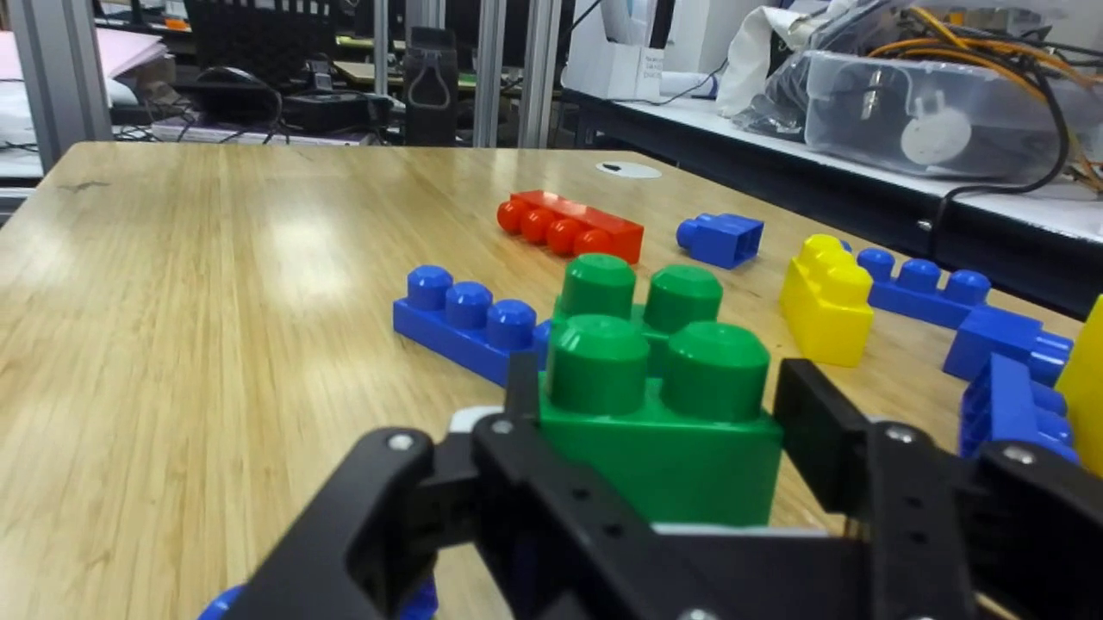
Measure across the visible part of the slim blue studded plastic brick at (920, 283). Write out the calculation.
Actual span ≈ 4.3 cm
Edge pixels: (913, 316), (926, 261)
Span in the image = √((926 − 913)² + (316 − 261)²) = 57 px
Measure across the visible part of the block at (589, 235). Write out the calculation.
Actual span ≈ 13.1 cm
Edge pixels: (501, 204), (639, 254)
Span in the image = √((639 − 501)² + (254 − 204)²) = 147 px
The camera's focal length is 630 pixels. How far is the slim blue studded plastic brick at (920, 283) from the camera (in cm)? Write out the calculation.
Depth = focal length × actual span / span in the image = 630 × 4.3 / 57 = 47.5 cm
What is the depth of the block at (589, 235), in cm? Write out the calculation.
Depth = focal length × actual span / span in the image = 630 × 13.1 / 147 = 56.1 cm
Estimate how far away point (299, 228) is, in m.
0.524
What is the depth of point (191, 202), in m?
0.560
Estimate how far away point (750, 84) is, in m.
1.265
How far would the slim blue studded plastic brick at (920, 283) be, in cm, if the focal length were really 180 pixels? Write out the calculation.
Depth = focal length × actual span / span in the image = 180 × 4.3 / 57 = 13.6 cm
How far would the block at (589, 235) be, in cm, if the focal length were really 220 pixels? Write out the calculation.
Depth = focal length × actual span / span in the image = 220 × 13.1 / 147 = 19.6 cm
